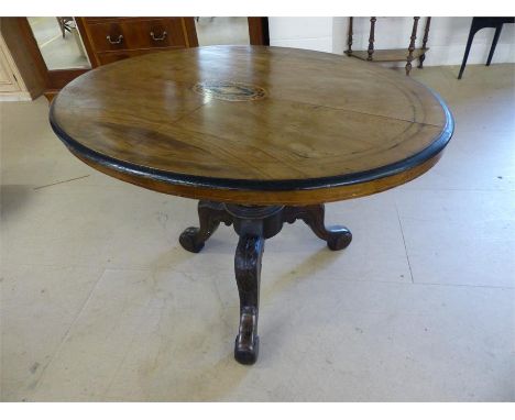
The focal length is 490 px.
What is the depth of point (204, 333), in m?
1.83
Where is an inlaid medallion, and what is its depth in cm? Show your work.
Location: (229, 90)
Opposite edges: (193, 87), (265, 94)
Size in pixels = √((265 - 193)² + (94 - 87)²) = 72 px
Actual size ≈ 24.0 cm
Distance from the camera = focal length · actual size / size in pixels = 490 · 24.0 / 72 = 163.3 cm
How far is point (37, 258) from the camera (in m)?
2.21
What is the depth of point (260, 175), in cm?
117.7
